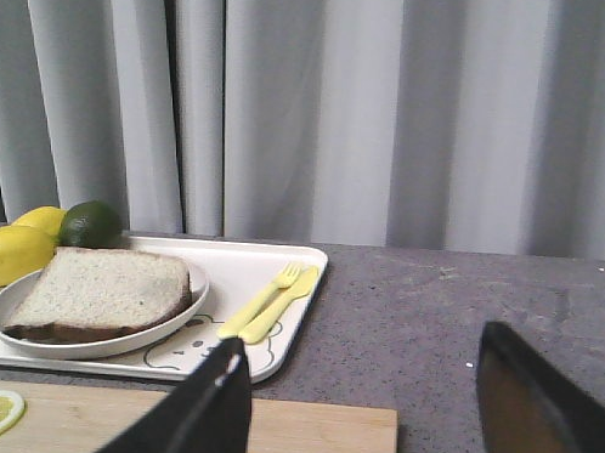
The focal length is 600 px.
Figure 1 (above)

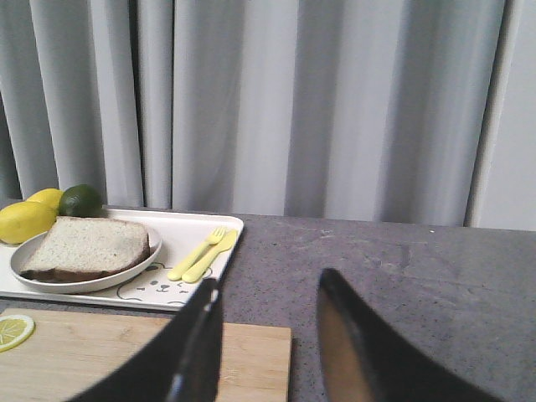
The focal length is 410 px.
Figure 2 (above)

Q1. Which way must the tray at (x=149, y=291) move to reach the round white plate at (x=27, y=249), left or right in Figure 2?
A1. left

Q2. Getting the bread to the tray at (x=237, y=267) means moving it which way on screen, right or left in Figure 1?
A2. right

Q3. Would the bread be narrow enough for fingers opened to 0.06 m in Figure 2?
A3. nope

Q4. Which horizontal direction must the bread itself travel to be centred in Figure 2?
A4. right

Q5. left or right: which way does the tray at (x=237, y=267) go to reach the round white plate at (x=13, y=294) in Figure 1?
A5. left

